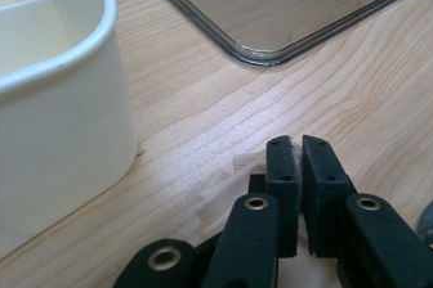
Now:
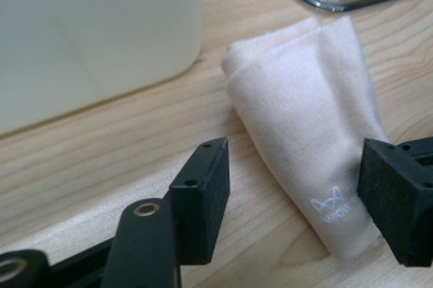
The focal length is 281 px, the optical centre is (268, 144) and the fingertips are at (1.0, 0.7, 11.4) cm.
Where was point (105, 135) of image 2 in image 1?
[42, 279]
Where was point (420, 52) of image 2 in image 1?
[357, 93]
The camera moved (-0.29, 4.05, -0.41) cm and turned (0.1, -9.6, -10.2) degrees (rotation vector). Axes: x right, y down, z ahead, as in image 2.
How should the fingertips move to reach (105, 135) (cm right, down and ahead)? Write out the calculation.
In image 1: (42, 279)
Lens distortion: small
With the camera's turn undone = (42, 279) rotated by (-0.1, 9.6, 10.2) degrees = (93, 231)
Disparity in y = 231 - 135 = 96 px
Pixels from centre = 231 - 144 = 87 px
Depth = (focal length * move down - pixels from centre * move ahead) / disparity = (281 * 4.05 - 87 * (-0.41)) / 96 = (1138.05 - (-35.67)) / 96 = 1173.72 / 96 = 12.2 cm
Right of the camera = (x - centre x) * depth / focal length = (105 - 268) * 12.2 / 281 = -7.1 cm
Down from the camera = (y - centre y) * depth / focal length = (135 - 144) * 12.2 / 281 = -0.4 cm
From the fingertips = (right, down, depth) - fingertips = (-7.1, -0.4, 12.2) - (1.0, 0.7, 11.4) = (-8.1, -1.1, 0.8) cm
Would the fingertips close on that exact spot? no
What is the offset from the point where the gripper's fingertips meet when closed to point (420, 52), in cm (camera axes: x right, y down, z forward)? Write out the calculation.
In image 1: (357, 93)
Lens distortion: small
With the camera's turn undone = (357, 93) rotated by (-0.1, 9.6, 10.2) degrees = (420, 112)
Disparity in y = 112 - 52 = 60 px
Pixels from centre = 112 - 144 = -32 px
Depth = (focal length * move down - pixels from centre * move ahead) / disparity = (281 * 4.05 - (-32) * (-0.41)) / 60 = (1138.05 - 13.12) / 60 = 1124.93 / 60 = 18.7 cm
Right of the camera ≈ 10.2 cm
Down from the camera ≈ -6.3 cm
From the fingertips = (right, down, depth) - fingertips = (10.2, -6.3, 18.7) - (1.0, 0.7, 11.4) = (9.2, -7.0, 7.3) cm
Would the fingertips close on that exact spot? no
